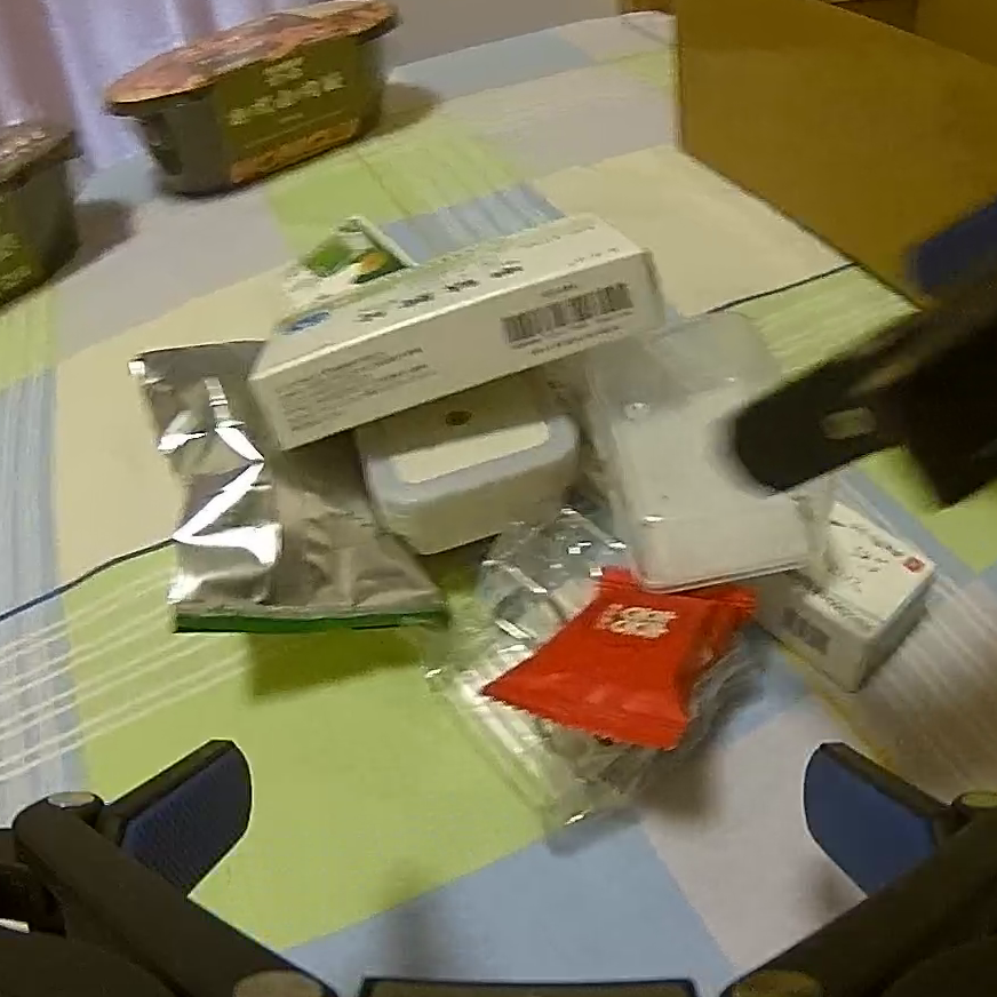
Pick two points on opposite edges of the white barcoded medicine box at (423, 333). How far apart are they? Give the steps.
Physical span ≈ 11.8 cm
Endpoints: (252, 390), (649, 258)
Span in pixels = √((649 − 252)² + (390 − 258)²) = 418 px
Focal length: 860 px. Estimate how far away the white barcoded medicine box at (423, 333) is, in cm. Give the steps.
Distance = focal length × physical span / span in pixels = 860 × 11.8 / 418 = 24.3 cm
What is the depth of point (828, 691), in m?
0.24
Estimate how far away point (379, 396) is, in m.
0.24
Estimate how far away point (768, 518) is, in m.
0.23
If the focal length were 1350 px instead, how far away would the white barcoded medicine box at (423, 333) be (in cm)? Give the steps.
Distance = focal length × physical span / span in pixels = 1350 × 11.8 / 418 = 38.1 cm
